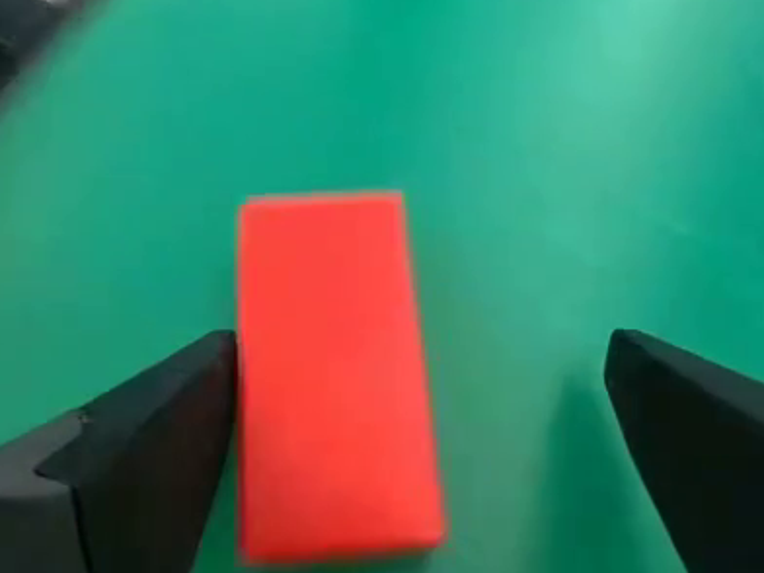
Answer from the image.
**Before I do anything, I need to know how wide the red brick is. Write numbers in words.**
One inch

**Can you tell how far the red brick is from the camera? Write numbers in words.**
Four inches

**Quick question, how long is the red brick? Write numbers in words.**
Two inches

